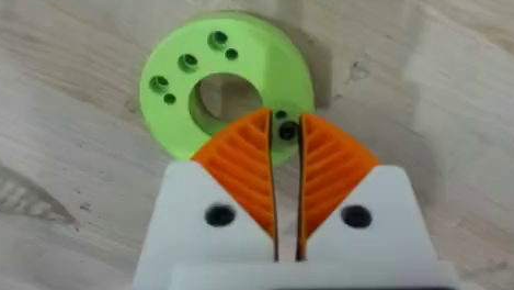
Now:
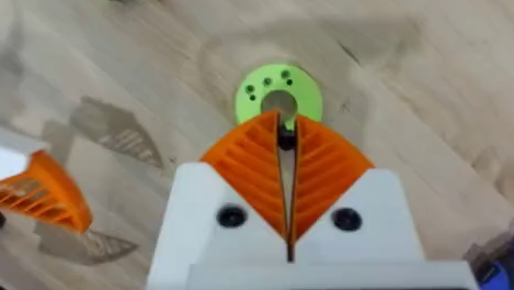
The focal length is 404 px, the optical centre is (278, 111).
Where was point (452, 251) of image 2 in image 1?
out of view
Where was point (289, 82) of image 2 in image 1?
[232, 55]
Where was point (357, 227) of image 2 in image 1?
on the gripper
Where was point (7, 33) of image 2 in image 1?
out of view
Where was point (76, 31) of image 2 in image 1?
out of view
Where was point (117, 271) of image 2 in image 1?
out of view
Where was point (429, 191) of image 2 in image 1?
out of view
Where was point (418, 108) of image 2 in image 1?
[508, 39]
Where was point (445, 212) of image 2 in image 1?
out of view
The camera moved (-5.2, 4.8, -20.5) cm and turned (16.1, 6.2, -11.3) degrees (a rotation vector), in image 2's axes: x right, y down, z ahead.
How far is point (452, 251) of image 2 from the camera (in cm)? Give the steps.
In image 1: out of view, so can't triangulate
Estimated depth: about 45.0 cm
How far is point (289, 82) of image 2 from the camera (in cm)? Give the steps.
In image 1: (232, 55)
Lens distortion: small
Without the rotation = (232, 55) rotated by (-16.1, -6.2, 11.3) degrees = (188, 156)
Shift in x = 188 - 289 = -101 px
Pixels from centre = 188 - 278 = -90 px
Depth = (focal length * move right - pixels from centre * move ahead) / shift = (404 * (-5.2) - (-90) * (-20.5)) / (-101) = (-2100.8 - 1845) / (-101) = -3945.8 / (-101) = 39.1 cm
